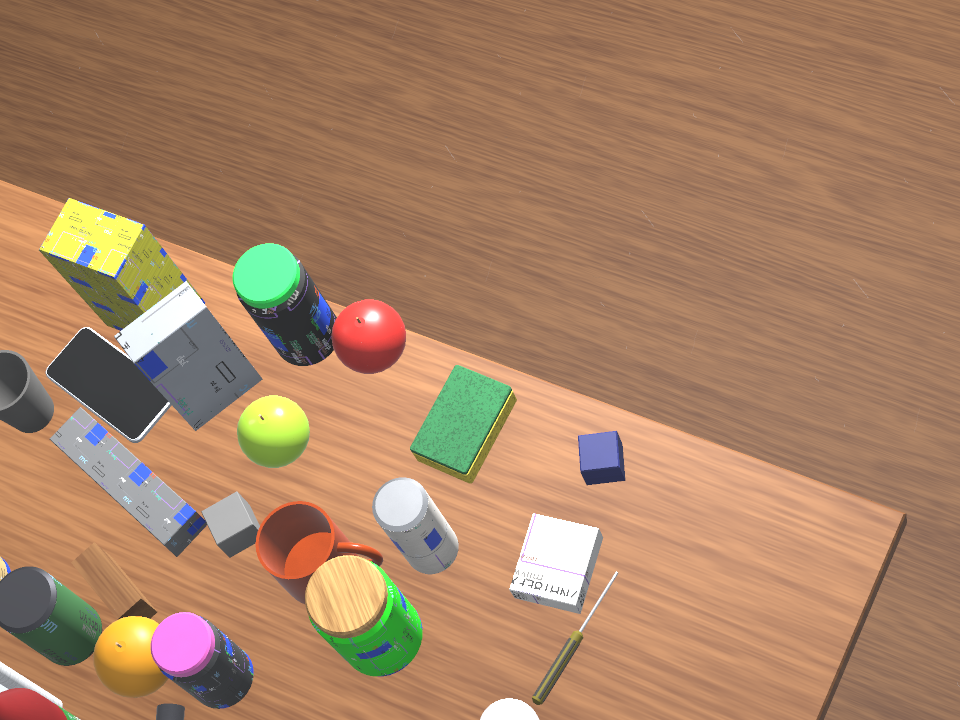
The distance from the camera to point <15, 145> is 343cm.
The screwdriver at <564, 656> lies at roughly 190cm from the camera.
Relative to the camera, the phone at <108, 384> sits at a depth of 213cm.
Seen from the camera, the cube at <232, 524> lies at a depth of 200cm.
The depth of the block at <112, 584> is 199cm.
